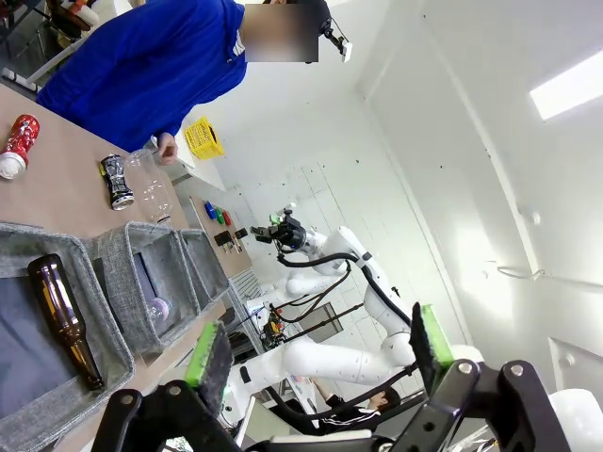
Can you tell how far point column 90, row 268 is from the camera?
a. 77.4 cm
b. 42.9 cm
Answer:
b
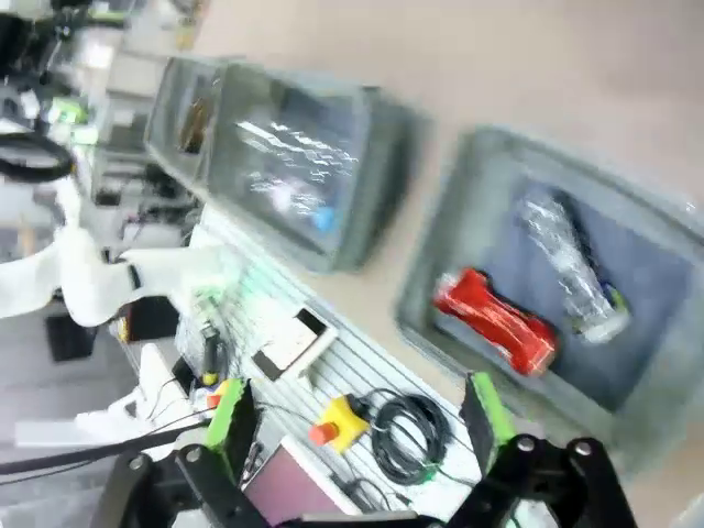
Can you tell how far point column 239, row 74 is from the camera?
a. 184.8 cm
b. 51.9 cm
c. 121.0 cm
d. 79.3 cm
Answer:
b
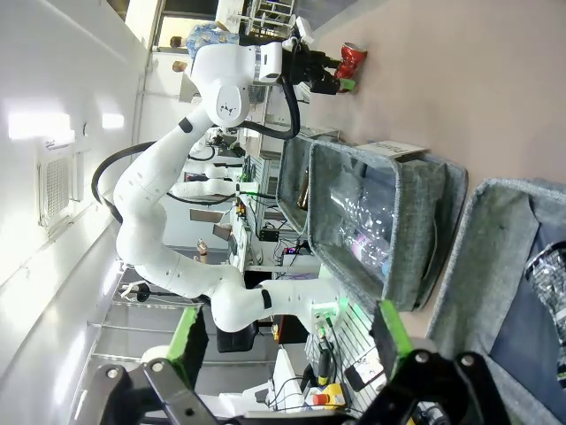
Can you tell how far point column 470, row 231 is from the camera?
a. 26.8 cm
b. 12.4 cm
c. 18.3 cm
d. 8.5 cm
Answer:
a
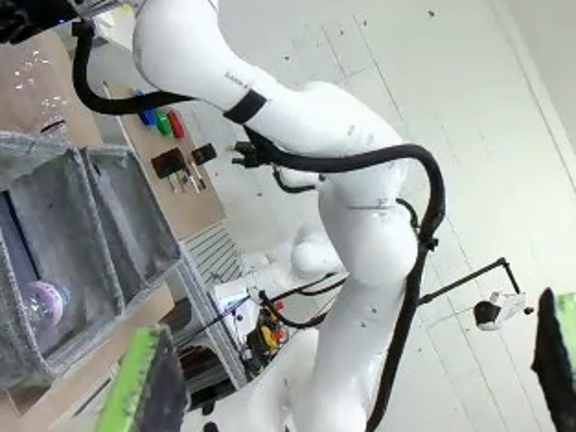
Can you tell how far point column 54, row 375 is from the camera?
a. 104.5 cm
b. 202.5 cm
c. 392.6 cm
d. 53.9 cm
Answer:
d
